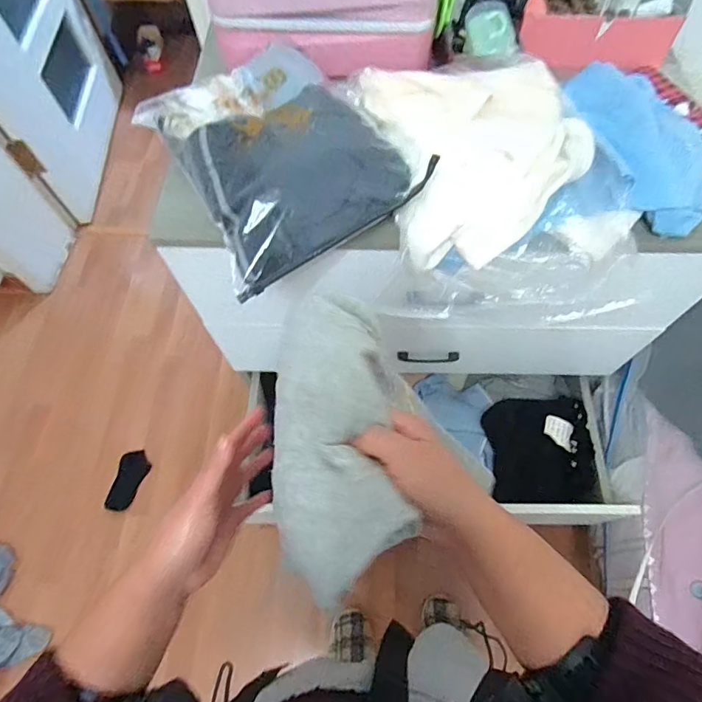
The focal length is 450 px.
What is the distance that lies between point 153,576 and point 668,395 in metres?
0.97

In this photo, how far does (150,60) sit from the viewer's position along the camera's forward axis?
2.19 metres

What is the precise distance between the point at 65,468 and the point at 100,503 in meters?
0.15

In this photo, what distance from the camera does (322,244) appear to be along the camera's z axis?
0.53 meters

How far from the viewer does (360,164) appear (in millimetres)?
519

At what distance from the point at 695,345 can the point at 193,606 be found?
1.26 meters

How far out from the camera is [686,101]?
649 millimetres

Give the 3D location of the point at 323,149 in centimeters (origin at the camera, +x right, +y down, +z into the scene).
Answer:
(-2.9, -22.3, 50.6)

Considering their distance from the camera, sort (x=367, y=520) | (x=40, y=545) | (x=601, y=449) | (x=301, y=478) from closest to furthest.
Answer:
1. (x=367, y=520)
2. (x=301, y=478)
3. (x=601, y=449)
4. (x=40, y=545)

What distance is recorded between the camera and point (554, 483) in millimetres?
909

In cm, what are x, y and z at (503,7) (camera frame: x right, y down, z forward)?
(22.2, -49.3, 64.4)

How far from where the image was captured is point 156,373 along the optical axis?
4.920 feet

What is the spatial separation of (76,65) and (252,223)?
1.89 metres

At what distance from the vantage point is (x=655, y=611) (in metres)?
0.78

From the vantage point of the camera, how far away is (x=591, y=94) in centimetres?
58.7

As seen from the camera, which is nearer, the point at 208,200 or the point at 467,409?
the point at 208,200

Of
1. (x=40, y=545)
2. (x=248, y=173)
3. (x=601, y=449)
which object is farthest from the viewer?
(x=40, y=545)

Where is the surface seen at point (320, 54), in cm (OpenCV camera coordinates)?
(-4.1, -42.7, 65.9)

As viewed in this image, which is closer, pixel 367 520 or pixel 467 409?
pixel 367 520

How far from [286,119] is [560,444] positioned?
78.5 cm

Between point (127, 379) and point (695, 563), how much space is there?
1.54 m

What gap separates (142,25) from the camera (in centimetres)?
210.1

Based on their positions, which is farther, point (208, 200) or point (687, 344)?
point (687, 344)
